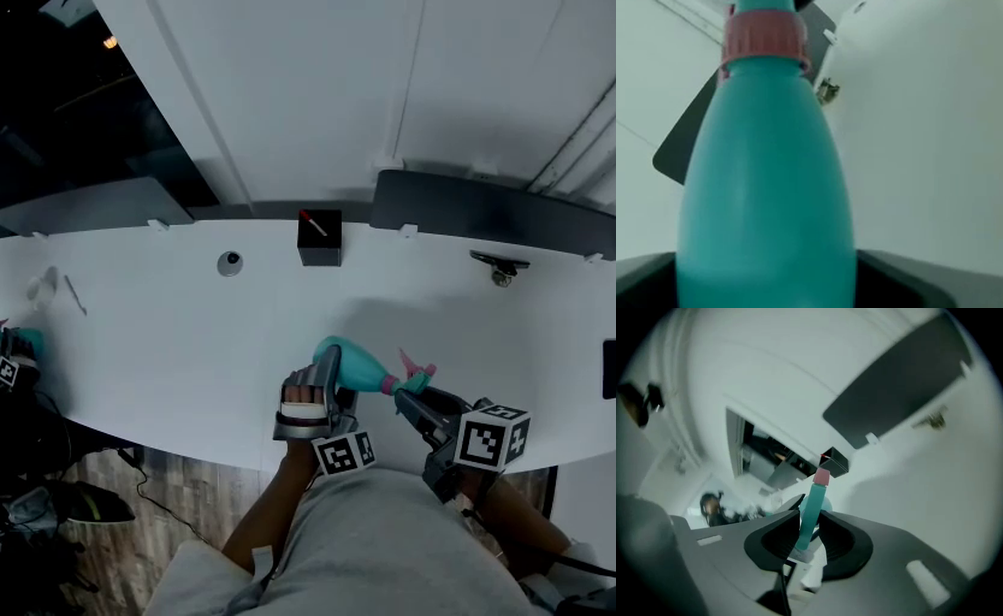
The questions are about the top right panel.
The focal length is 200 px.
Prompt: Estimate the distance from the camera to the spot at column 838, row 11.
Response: 30.9 inches.

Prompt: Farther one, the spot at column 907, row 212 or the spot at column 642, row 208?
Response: The spot at column 642, row 208.

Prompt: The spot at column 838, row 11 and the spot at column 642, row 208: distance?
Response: 40.6 inches.

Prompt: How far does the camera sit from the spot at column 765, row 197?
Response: 2.5 inches.

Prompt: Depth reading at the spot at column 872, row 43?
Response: 18.6 inches.

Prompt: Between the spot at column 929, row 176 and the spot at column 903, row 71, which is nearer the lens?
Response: The spot at column 929, row 176.

